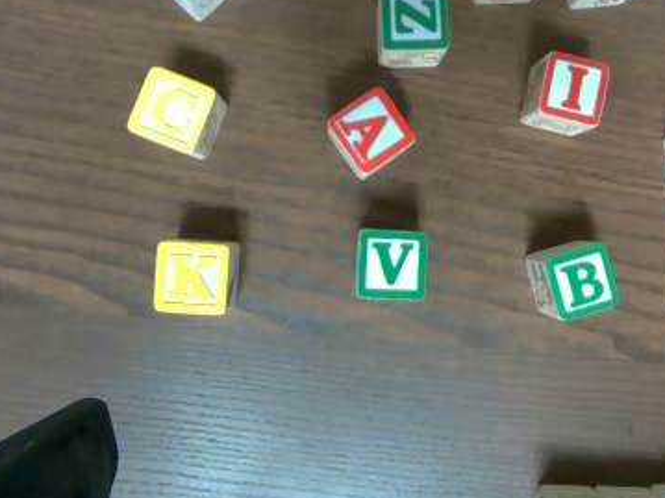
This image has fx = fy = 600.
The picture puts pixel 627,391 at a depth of 29.5 cm.
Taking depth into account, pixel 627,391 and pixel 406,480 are 12.1 cm apart.
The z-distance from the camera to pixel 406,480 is 29.8 cm.
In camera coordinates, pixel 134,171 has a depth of 29.3 cm.
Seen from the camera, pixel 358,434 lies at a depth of 29.7 cm.
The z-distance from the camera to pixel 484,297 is 29.4 cm.
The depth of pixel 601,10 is 28.8 cm.
